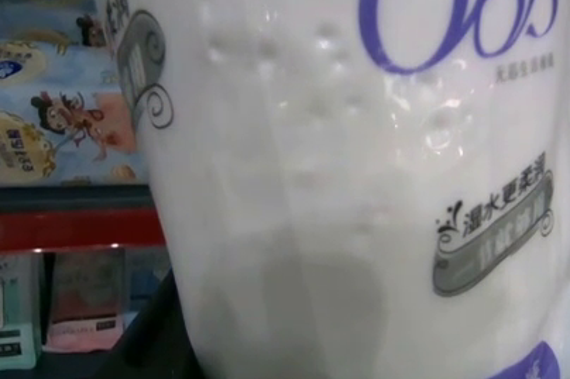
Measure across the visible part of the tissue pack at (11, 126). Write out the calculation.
Real size ≈ 11.7 cm
Opposite edges: (11, 41), (11, 185)
Size in the image = 185 − 41 = 144 px
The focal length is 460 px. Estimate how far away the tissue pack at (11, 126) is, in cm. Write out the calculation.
Distance = focal length × real size ÷ size in the image = 460 × 11.7 ÷ 144 = 37.4 cm
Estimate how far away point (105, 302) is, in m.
0.763
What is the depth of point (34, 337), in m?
0.709
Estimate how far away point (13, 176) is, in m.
0.392
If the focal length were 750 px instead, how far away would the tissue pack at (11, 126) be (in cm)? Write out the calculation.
Distance = focal length × real size ÷ size in the image = 750 × 11.7 ÷ 144 = 60.9 cm
